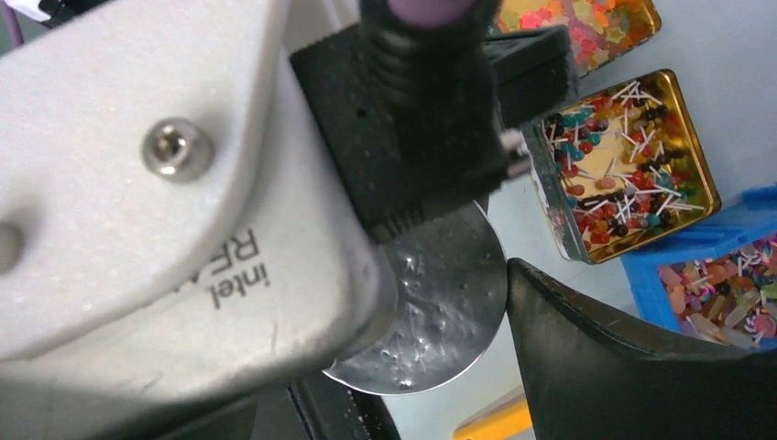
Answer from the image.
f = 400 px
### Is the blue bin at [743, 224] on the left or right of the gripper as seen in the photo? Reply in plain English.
The side of the gripper that the blue bin at [743, 224] is on is the right.

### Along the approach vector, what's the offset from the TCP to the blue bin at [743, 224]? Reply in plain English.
The approach-axis offset between the TCP and the blue bin at [743, 224] is 16.6 centimetres.

